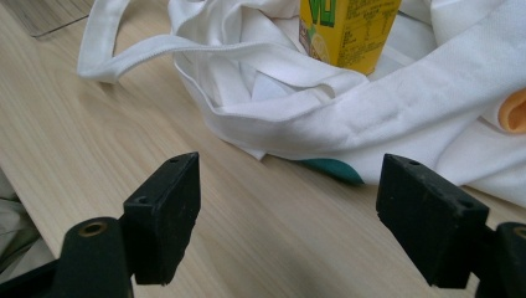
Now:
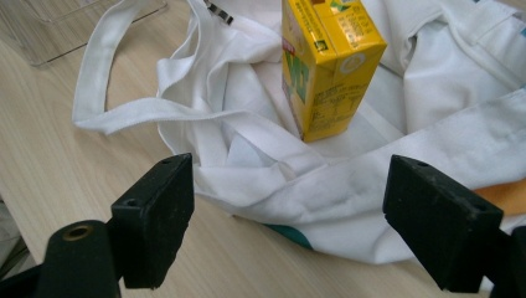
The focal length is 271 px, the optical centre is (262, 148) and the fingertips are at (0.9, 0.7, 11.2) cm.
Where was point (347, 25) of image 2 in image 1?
out of view
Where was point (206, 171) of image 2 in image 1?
[230, 109]
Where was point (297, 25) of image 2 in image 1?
out of view
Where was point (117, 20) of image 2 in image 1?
out of view
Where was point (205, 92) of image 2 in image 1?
[220, 35]
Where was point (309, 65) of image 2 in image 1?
out of view
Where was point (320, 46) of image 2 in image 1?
out of view
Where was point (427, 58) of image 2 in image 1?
out of view
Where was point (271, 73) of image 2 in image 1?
[286, 28]
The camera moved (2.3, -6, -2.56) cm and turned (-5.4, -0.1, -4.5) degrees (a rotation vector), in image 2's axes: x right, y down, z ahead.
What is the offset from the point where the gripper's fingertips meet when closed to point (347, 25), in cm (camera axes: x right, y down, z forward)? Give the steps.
Match in image 1: out of view, so can't triangulate
Estimated depth ~ 14.6 cm
Right of the camera = (x - centre x) * depth / focal length = (347 - 262) * 14.6 / 271 = 4.6 cm
Down from the camera = (y - centre y) * depth / focal length = (25 - 148) * 14.6 / 271 = -6.6 cm
From the fingertips = (right, down, depth) - fingertips = (4.6, -6.6, 14.6) - (0.9, 0.7, 11.2) = (3.7, -7.3, 3.4) cm
If I closed now, would that point be between the fingertips? no
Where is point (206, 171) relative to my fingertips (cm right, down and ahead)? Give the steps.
Match in image 1: (230, 109)
Lens distortion: small
Corrected for the turn = (230, 109) rotated by (5.4, 0.1, 4.5) degrees = (234, 80)
Shift in y = 80 - 171 = -91 px
Pixels from centre = 80 - 148 = -68 px
Depth = (focal length * move down - pixels from centre * move ahead) / shift = (271 * (-6) - (-68) * (-2.56)) / (-91) = (-1626 - 174.08) / (-91) = -1800.08 / (-91) = 19.8 cm
Right of the camera = (x - centre x) * depth / focal length = (206 - 262) * 19.8 / 271 = -4.1 cm
Down from the camera = (y - centre y) * depth / focal length = (171 - 148) * 19.8 / 271 = 1.7 cm
From the fingertips = (right, down, depth) - fingertips = (-4.1, 1.7, 19.8) - (0.9, 0.7, 11.2) = (-5.0, 1.0, 8.6) cm
If I closed now, would that point be between the fingertips? no
